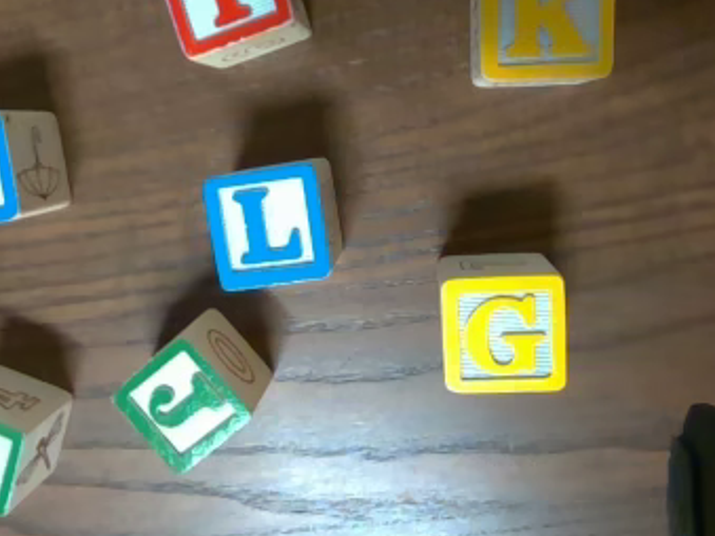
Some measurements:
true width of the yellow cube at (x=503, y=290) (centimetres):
3.0
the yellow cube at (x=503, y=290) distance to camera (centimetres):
17.0
